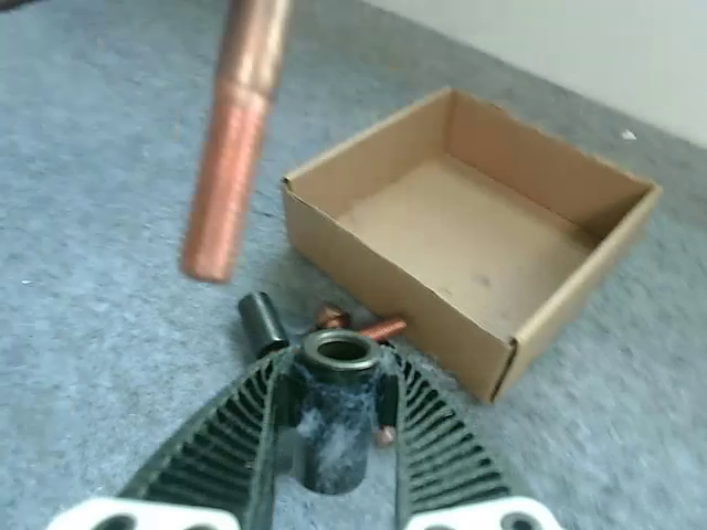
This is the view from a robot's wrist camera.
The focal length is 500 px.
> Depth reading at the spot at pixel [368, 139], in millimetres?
306
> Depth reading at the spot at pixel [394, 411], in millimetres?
113
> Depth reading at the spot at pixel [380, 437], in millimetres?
227
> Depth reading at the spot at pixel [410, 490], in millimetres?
82
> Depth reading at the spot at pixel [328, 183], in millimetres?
297
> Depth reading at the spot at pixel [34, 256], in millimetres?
292
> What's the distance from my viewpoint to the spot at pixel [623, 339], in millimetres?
271
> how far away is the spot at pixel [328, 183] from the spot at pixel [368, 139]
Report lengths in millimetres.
38
